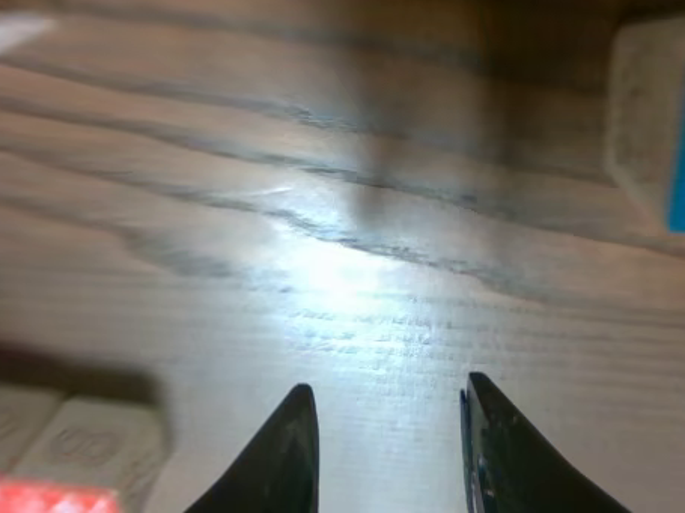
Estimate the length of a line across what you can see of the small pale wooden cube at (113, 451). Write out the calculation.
Actual size ≈ 3.4 cm
Endpoints: (48, 430), (159, 466)
Size in pixels = √((159 - 48)² + (466 - 430)²) = 117 px
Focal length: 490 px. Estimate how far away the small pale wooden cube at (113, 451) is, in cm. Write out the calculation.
Distance from the camera = focal length · actual size / size in pixels = 490 · 3.4 / 117 = 14.2 cm
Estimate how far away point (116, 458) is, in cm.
14.1
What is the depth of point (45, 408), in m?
0.150
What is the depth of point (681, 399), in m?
0.140
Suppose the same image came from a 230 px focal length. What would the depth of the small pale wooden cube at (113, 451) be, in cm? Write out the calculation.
Distance from the camera = focal length · actual size / size in pixels = 230 · 3.4 / 117 = 6.7 cm
